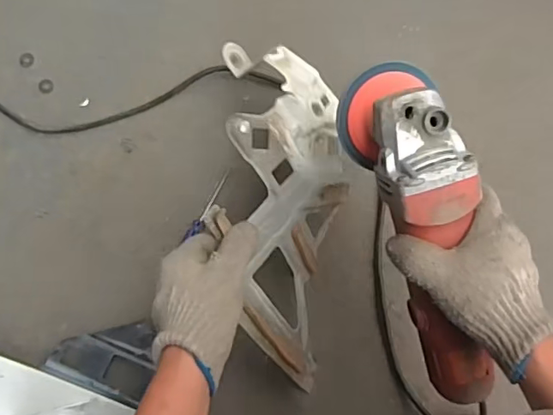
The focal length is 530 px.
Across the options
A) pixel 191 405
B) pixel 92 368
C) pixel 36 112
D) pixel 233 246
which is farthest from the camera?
pixel 36 112

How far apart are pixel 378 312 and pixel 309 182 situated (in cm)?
18.0

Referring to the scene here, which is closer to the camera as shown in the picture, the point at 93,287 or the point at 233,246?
the point at 233,246

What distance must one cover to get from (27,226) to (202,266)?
10.83 inches

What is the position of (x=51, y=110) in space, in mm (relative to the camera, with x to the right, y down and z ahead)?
(-262, -114, 637)

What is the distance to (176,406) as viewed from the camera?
1.234 ft

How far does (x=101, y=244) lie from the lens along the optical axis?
601 millimetres

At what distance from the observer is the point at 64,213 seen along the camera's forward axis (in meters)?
0.61

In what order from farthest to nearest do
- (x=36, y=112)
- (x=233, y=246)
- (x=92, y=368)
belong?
(x=36, y=112) → (x=92, y=368) → (x=233, y=246)

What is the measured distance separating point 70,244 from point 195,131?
18.5 cm

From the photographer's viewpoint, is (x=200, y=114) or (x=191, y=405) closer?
(x=191, y=405)

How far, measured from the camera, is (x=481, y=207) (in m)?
0.39

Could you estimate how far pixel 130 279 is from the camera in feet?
1.95

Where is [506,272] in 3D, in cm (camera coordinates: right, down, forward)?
(16.2, 4.6, 36.4)

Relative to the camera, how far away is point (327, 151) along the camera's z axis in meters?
0.56

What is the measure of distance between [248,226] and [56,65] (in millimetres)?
343

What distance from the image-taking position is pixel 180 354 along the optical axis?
0.39 meters

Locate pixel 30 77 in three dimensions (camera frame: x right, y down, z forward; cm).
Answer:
(-28.7, -15.2, 64.0)

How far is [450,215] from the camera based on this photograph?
37.8cm

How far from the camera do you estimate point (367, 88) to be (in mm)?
431

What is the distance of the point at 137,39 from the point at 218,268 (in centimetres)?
35.8

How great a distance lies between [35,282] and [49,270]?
18mm

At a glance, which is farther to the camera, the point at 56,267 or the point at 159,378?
the point at 56,267
